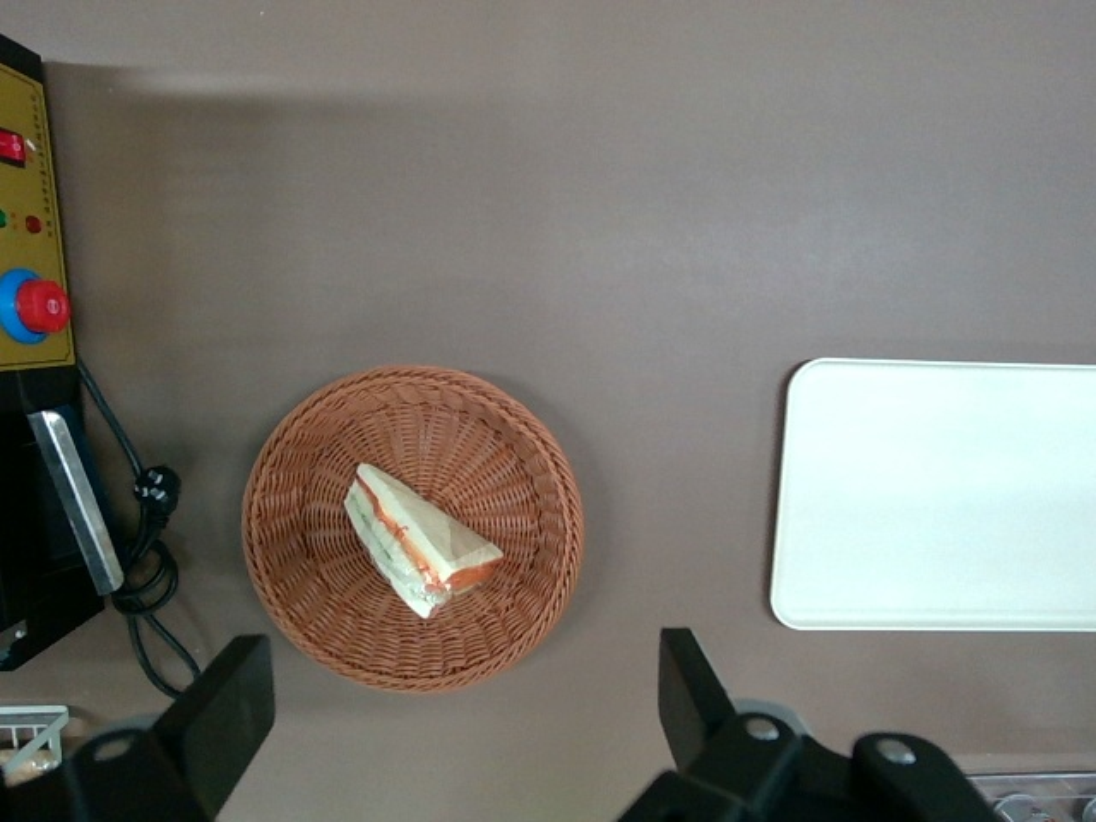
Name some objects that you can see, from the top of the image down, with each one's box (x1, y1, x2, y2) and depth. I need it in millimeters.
black yellow control box: [0, 36, 75, 413], 538 mm
white rectangular tray: [771, 360, 1096, 632], 634 mm
brown wicker basket: [243, 366, 584, 692], 603 mm
wrapped sandwich: [344, 464, 503, 618], 514 mm

